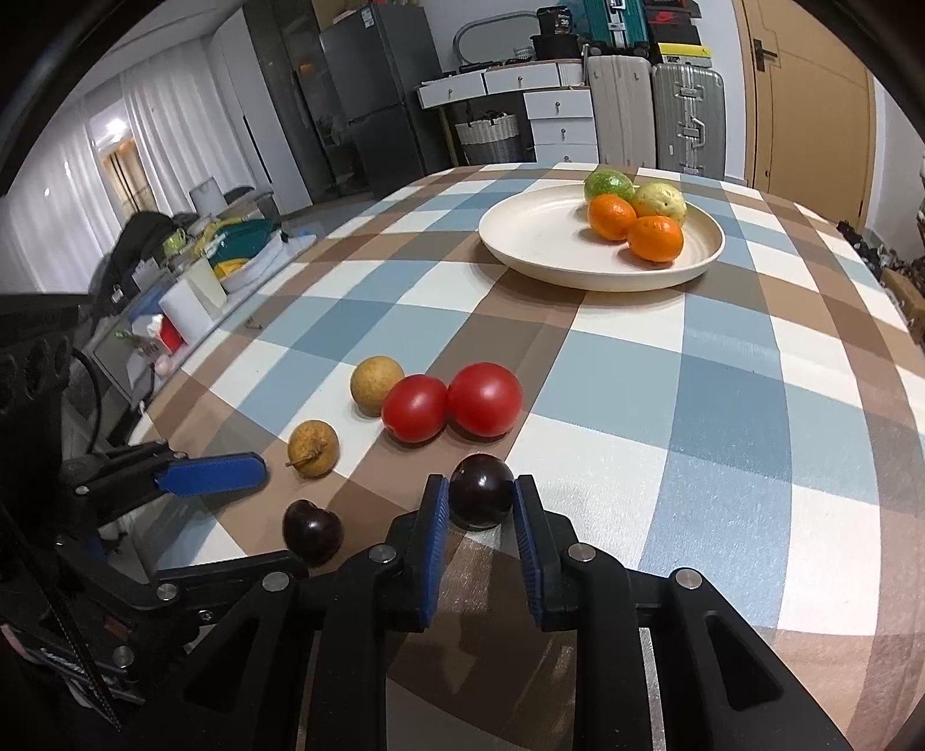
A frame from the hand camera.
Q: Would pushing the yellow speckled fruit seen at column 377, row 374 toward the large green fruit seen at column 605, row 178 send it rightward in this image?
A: Yes.
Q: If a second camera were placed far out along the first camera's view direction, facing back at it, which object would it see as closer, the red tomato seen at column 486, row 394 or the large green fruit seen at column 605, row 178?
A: The large green fruit.
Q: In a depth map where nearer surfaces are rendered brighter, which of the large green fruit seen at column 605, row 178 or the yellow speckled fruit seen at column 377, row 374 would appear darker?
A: The large green fruit.
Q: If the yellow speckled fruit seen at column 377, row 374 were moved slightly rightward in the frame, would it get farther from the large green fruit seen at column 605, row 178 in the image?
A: No.
